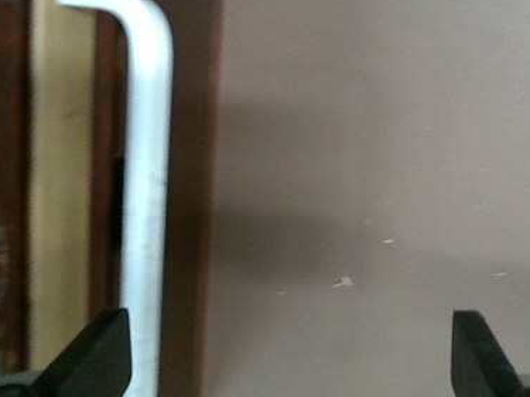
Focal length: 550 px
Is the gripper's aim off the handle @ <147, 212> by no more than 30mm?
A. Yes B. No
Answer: B
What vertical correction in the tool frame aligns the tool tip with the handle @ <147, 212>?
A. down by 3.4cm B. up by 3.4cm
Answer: B
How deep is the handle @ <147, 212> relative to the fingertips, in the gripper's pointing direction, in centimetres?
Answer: 1.8cm
